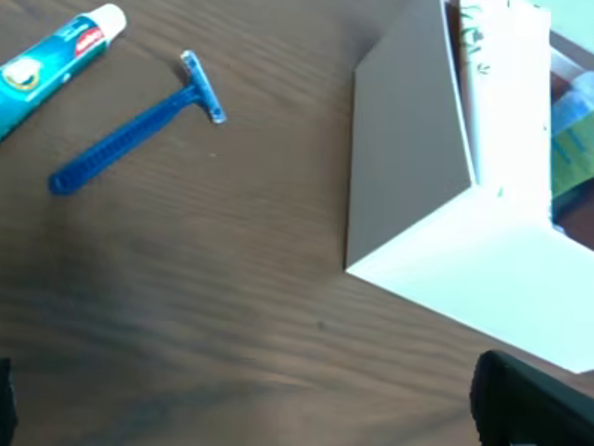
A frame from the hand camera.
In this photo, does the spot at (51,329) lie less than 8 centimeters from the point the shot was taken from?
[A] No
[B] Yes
A
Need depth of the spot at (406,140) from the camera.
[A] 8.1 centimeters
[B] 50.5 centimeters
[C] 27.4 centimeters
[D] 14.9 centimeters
C
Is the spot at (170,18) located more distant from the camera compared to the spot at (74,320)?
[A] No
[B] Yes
B
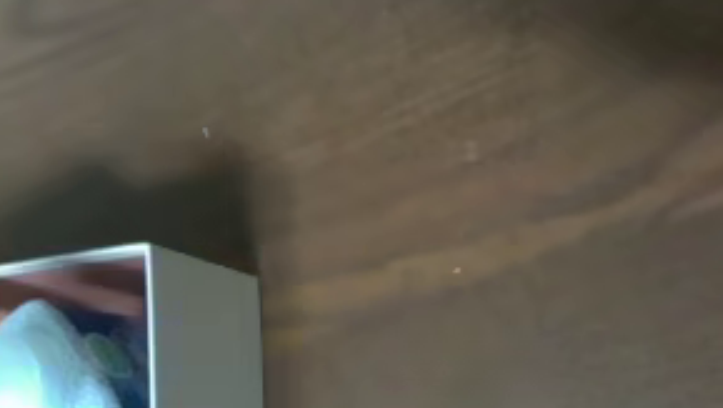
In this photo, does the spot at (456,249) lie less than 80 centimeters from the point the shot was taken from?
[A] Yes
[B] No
A
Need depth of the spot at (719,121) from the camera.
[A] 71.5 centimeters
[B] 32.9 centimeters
B
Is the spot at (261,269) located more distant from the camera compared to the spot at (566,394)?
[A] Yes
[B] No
A
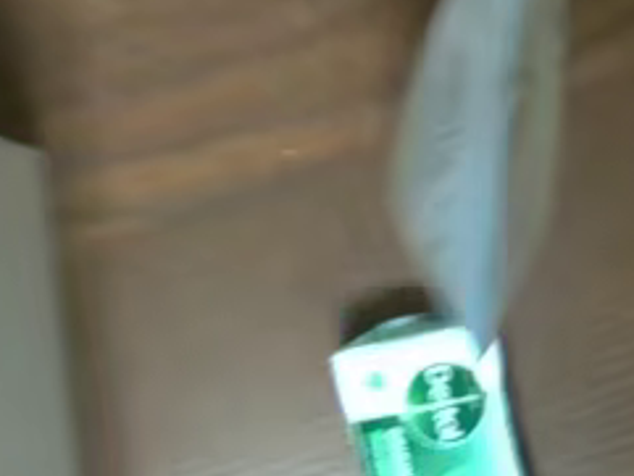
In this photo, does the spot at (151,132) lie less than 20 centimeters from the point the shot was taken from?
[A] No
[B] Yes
A
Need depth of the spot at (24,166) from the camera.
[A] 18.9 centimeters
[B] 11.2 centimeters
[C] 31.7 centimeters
C
